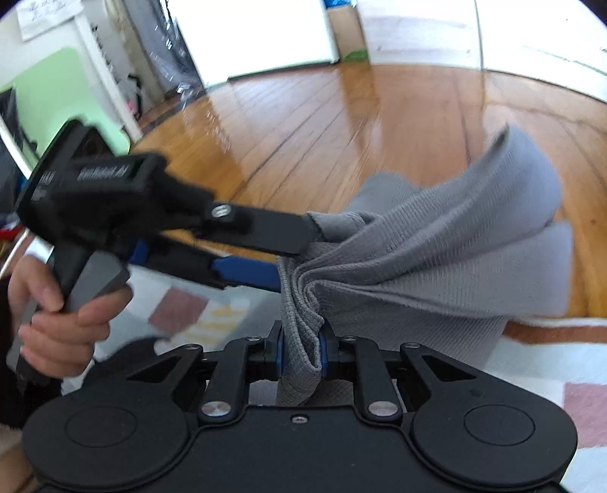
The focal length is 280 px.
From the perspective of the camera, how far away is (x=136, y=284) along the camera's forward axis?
308 millimetres

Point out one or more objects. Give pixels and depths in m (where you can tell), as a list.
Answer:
- garment (436,258)
- pale patterned rug (550,341)
- wooden floor (323,125): 0.483 m

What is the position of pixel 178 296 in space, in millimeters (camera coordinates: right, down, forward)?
(-121, 33, 275)

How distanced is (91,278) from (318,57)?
53.05 inches

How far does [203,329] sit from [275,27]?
4.686ft

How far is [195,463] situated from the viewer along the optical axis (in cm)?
4.1

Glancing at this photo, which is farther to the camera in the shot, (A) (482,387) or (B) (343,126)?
(B) (343,126)

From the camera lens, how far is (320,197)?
12.79 inches

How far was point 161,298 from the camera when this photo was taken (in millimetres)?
280

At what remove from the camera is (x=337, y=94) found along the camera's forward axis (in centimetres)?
62.1

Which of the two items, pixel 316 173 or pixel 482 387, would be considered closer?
pixel 482 387

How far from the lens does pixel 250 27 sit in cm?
104.8

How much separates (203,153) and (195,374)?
0.568m

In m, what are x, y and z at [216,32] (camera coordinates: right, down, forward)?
(-0.445, -1.310, 1.130)

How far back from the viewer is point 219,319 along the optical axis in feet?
0.797

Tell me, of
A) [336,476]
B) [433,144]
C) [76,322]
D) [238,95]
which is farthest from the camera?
[238,95]

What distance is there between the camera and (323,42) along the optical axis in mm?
974

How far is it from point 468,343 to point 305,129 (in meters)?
0.460
